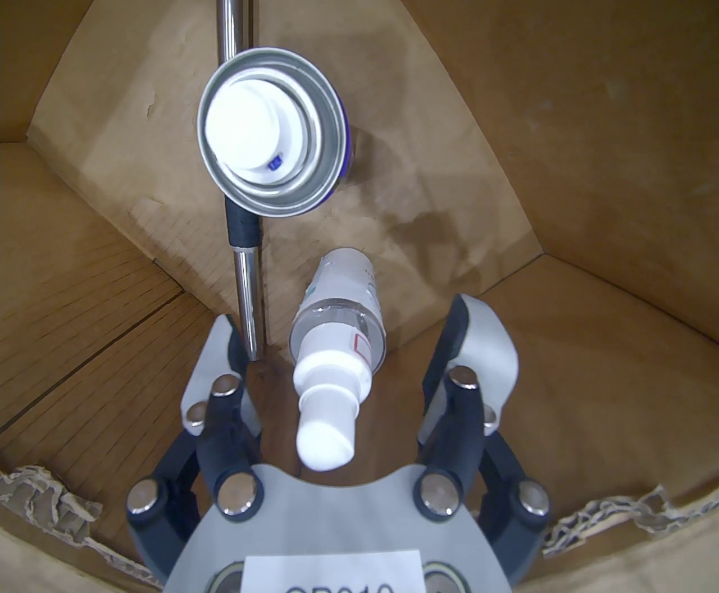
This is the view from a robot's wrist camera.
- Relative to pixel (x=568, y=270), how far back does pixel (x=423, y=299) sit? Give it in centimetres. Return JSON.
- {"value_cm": 4.3}
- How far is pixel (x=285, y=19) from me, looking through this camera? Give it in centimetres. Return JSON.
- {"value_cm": 13.3}
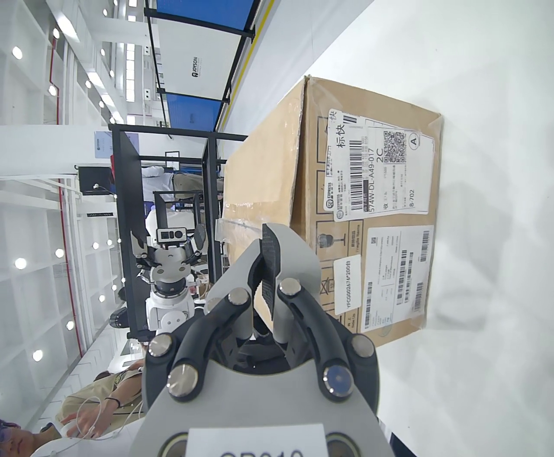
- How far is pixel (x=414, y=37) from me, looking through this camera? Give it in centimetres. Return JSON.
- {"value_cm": 21.3}
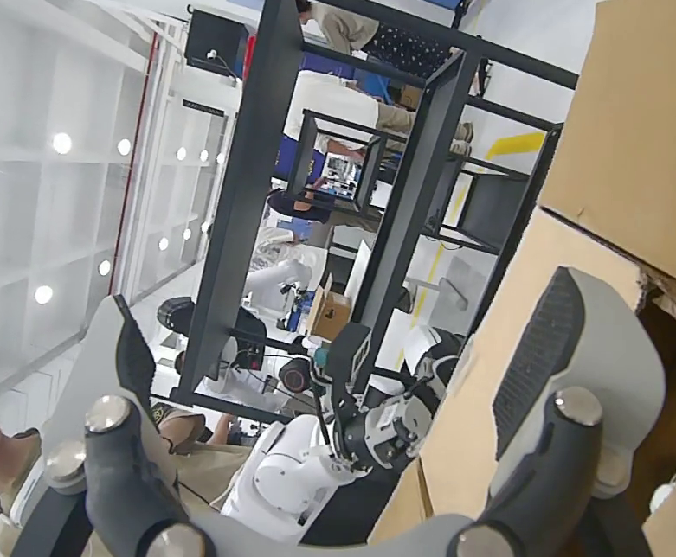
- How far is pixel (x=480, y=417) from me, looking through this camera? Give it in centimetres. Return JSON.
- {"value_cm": 28.0}
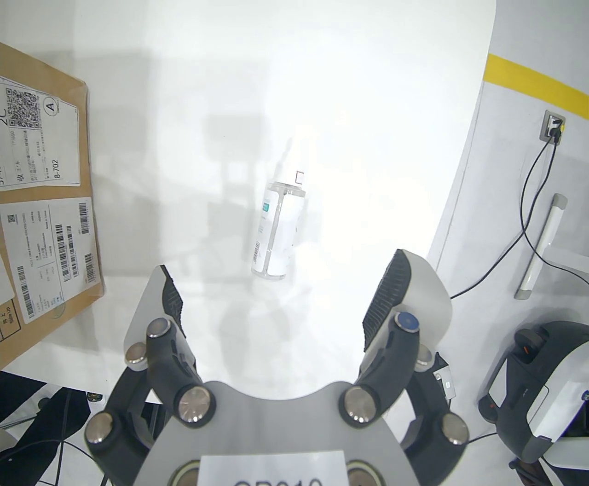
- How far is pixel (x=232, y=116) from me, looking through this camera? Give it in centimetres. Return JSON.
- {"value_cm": 22.4}
